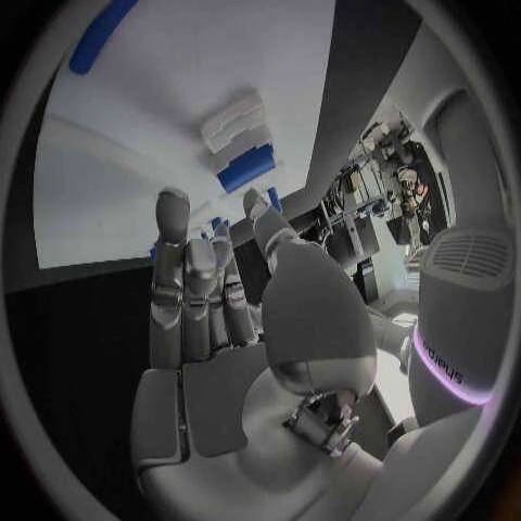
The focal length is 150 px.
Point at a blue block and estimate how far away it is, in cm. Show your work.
Pixel: (246, 175)
Opposite edges: (221, 182), (273, 152)
Size in the image = sqrt((273 - 221)**2 + (182 - 152)**2) = 60 px
Actual size ~ 6.0 cm
Distance = focal length * actual size / size in the image = 150 * 6.0 / 60 = 15.0 cm
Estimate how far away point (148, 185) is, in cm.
12.4
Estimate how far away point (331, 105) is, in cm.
12.3
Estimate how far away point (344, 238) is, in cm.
125.9
